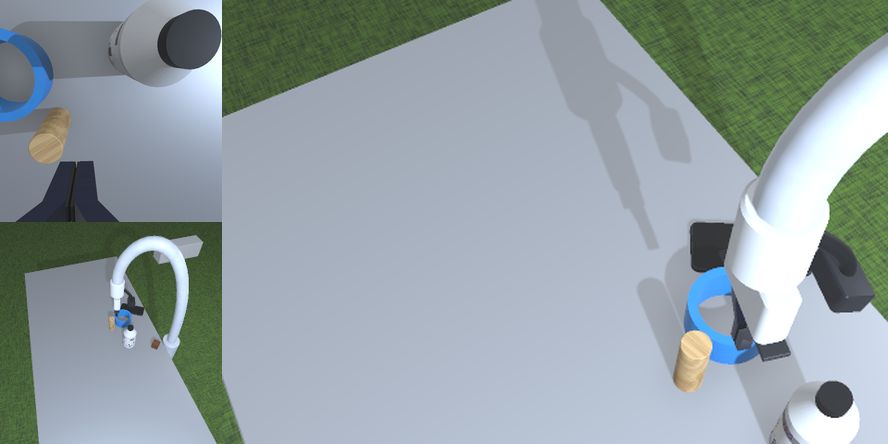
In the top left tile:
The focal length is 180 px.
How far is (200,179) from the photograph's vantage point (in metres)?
0.31

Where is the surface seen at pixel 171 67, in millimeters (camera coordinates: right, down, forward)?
(39, -28, 122)

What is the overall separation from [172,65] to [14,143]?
23.8 centimetres

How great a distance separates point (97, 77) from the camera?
0.24 m

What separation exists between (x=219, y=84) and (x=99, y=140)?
0.608ft

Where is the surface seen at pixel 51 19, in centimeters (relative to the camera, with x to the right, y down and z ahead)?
(-7.2, -11.0, 21.4)

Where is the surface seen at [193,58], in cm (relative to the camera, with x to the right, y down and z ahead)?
(4.5, -2.9, 10.3)

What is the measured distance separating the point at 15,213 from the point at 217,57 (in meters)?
0.38

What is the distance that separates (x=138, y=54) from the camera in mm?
128

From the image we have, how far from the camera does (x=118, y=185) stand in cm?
29.5

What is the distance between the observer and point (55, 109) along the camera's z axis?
0.769ft

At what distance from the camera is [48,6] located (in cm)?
21.0

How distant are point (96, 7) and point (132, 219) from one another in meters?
0.33

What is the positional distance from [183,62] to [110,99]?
154mm

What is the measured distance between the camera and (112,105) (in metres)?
0.25

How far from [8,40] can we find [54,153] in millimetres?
118

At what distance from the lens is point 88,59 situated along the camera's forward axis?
23.3cm

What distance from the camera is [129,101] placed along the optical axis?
10.07 inches
